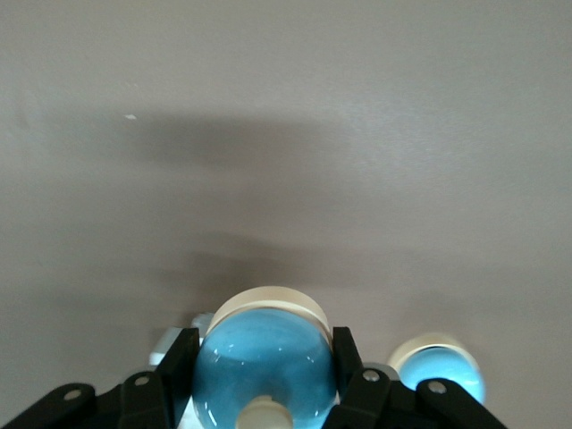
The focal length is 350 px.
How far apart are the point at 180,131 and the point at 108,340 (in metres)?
0.172

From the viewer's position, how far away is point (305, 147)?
235mm

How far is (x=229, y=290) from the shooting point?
10.14 inches

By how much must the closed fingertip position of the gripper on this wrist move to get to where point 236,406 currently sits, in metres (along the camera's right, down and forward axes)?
(-0.007, 0.008, -0.042)

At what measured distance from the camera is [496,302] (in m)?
0.253

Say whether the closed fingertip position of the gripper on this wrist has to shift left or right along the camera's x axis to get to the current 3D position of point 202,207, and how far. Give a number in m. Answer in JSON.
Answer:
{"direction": "left", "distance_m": 0.050}

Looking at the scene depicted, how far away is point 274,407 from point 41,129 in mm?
240

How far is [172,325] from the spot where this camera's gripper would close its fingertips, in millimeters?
129

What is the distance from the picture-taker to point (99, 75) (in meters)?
0.228

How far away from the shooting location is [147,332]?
266 mm

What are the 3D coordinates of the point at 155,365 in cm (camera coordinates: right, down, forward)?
(-9.1, 10.2, 23.6)

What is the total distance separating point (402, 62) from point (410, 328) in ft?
0.620

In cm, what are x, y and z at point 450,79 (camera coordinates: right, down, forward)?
(10.5, -8.9, 22.3)

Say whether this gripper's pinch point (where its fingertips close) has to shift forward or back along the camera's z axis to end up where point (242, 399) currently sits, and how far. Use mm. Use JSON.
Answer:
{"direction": "back", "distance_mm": 42}

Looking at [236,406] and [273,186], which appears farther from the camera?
[273,186]

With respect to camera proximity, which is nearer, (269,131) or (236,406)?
(236,406)

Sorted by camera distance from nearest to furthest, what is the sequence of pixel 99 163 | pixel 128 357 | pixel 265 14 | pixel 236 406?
pixel 236 406
pixel 265 14
pixel 99 163
pixel 128 357

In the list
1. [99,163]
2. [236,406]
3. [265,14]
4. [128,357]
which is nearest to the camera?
[236,406]

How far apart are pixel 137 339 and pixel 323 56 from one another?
0.248 meters

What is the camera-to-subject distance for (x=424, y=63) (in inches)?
8.72

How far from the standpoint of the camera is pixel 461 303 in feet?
0.835

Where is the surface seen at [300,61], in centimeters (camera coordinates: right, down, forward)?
(0.8, -10.0, 22.3)

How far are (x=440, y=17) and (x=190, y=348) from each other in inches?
9.32

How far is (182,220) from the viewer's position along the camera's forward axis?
0.247 meters

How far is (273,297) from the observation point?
0.478 feet

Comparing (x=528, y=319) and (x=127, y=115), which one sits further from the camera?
(x=528, y=319)

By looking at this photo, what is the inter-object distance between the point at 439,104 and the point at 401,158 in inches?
1.66
